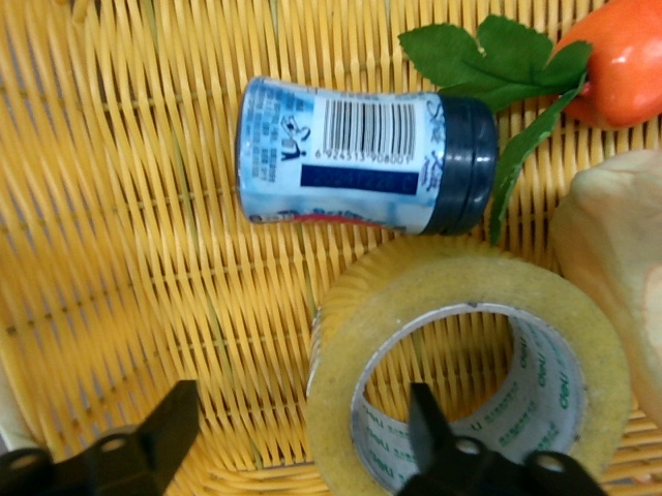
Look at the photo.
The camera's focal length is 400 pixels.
- hand lateral shift for the tape at (562,400): right: 9.6 centimetres
- TCP advance needed to reach the yellow basket at (141,284): 2.1 centimetres
- pre-approach gripper alignment for the yellow basket at (141,284): left: 7.6 centimetres / up: 4.2 centimetres
- the tape at (562,400) depth estimate: 14.9 centimetres
